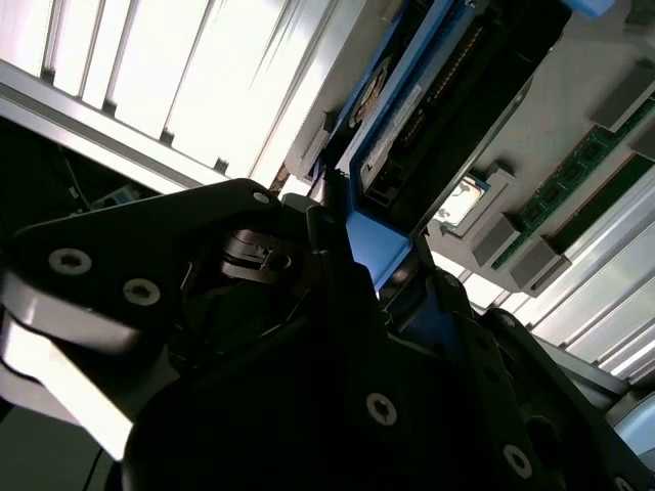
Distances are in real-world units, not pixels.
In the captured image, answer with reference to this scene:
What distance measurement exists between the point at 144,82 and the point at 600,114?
0.907ft

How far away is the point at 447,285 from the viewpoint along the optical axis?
120mm

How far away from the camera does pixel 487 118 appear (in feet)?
0.38

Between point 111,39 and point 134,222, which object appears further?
point 111,39

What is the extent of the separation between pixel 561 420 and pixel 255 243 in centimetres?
8.5

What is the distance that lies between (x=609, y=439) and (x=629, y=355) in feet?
1.08

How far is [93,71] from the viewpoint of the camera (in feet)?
0.82

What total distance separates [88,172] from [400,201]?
1.26 metres

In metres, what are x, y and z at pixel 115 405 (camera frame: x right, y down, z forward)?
(-0.032, 0.024, 0.060)

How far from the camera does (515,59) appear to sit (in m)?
0.11

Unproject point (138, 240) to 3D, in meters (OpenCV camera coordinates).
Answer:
(-0.036, 0.000, 0.078)

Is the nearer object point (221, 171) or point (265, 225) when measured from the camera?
point (265, 225)

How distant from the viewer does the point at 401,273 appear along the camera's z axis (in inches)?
5.22

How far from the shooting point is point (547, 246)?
27.6 centimetres

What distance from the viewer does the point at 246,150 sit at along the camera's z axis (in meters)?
0.27

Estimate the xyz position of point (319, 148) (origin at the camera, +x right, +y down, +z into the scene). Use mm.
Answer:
(-4, -58, 250)

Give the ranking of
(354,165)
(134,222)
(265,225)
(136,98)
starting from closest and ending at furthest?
(134,222) < (265,225) < (354,165) < (136,98)

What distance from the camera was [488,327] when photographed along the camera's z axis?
0.12 meters

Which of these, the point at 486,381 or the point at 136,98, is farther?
the point at 136,98

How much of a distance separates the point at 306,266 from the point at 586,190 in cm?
24.5

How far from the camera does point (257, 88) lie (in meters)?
0.25

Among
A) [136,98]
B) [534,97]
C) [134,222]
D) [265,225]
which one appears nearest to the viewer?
[134,222]

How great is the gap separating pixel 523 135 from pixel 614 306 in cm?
17.7
